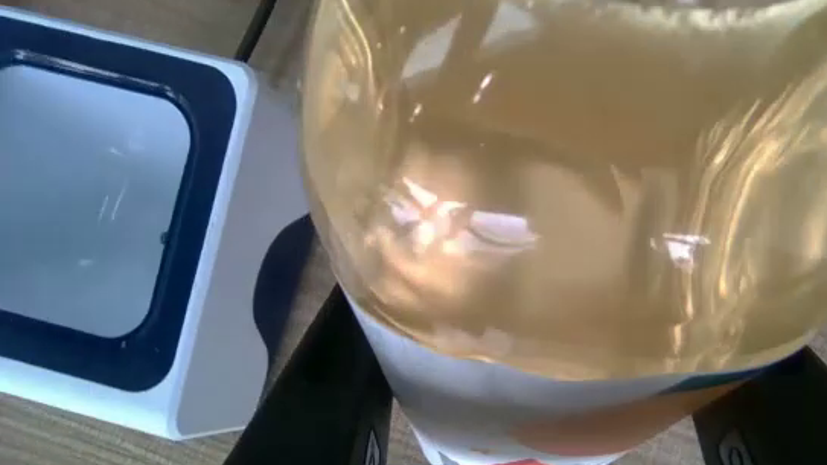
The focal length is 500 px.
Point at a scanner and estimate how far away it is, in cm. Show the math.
Pixel: (104, 272)
Endpoints: (154, 44), (154, 433)
Apparent size = 433 - 44 = 389 px
Physical size ≈ 10.5 cm
Distance = focal length × physical size / apparent size = 500 × 10.5 / 389 = 13.5 cm
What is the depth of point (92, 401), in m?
0.130
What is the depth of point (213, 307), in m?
0.136
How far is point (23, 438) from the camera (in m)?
0.183
